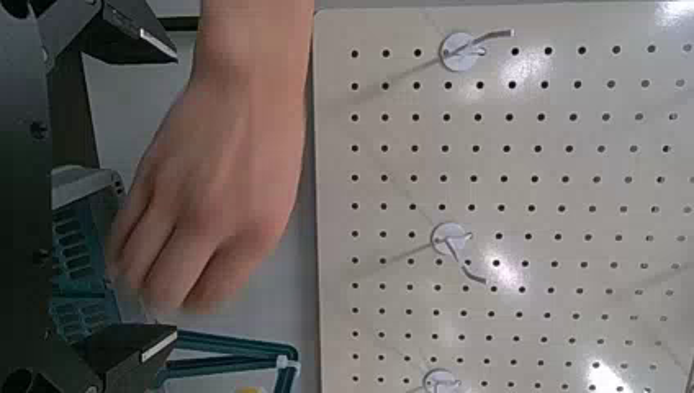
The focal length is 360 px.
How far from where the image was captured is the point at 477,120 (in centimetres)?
33.3

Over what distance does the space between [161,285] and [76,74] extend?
319mm

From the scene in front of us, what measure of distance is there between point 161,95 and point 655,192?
50.3cm

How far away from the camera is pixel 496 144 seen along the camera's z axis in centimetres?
33.6

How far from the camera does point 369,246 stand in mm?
368

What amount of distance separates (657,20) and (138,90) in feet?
1.622

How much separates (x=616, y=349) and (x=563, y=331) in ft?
0.196

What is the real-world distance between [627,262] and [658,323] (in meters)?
0.078

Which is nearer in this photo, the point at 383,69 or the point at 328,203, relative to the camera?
the point at 383,69

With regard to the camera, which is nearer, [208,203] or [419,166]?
[208,203]

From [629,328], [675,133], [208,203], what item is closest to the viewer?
[208,203]

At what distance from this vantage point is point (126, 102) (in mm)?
378

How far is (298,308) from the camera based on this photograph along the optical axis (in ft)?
1.391

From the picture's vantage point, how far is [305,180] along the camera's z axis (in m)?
0.388

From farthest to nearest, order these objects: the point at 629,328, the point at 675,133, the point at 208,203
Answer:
the point at 629,328 → the point at 675,133 → the point at 208,203

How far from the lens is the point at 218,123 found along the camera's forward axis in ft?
0.528

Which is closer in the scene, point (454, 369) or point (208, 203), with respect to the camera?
point (208, 203)

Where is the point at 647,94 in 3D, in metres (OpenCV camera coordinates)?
(0.267, -0.096, 0.316)

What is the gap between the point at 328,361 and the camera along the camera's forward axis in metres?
0.403

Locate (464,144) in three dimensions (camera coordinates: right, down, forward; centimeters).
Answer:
(10.9, -5.3, 33.9)

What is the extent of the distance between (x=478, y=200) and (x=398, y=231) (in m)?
0.084

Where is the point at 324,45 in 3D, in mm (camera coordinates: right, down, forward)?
(-23, -144, 328)

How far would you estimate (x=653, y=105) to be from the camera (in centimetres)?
31.8
